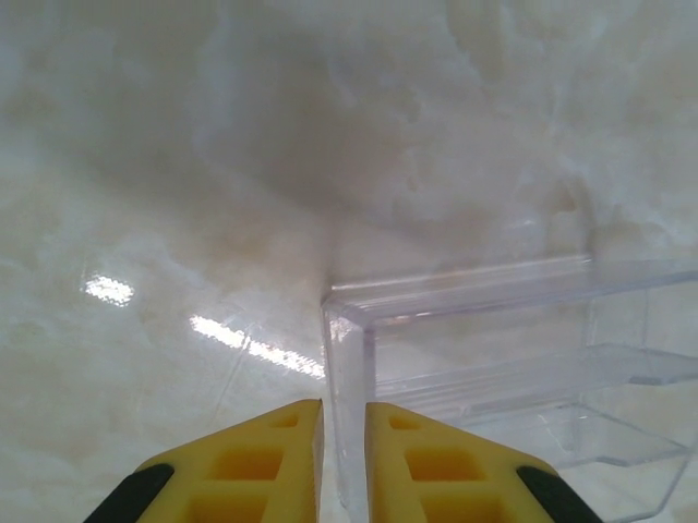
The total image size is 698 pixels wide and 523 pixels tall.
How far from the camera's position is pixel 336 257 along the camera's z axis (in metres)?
0.14

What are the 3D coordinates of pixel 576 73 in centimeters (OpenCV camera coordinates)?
(7.8, -6.3, 14.0)

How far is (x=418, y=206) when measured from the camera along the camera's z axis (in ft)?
0.48

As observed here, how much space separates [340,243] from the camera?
144 millimetres

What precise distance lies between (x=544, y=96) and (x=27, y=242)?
0.17m

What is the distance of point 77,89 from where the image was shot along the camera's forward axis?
0.12m

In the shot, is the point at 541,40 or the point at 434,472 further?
the point at 541,40

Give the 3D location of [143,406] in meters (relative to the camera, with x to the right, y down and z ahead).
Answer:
(-0.069, 0.049, 0.149)

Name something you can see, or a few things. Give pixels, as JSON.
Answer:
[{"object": "clear tray", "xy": [490, 328]}]

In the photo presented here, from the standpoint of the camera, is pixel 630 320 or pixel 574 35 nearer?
pixel 574 35

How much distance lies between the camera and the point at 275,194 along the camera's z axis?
0.14m

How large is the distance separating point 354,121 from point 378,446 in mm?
97

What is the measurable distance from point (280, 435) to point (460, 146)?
10.8 cm

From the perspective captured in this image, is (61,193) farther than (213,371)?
No

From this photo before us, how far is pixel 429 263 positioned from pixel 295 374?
63mm

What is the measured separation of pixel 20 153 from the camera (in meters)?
0.12

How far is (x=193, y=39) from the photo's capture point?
0.12 m

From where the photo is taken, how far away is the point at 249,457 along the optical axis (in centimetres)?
7.3
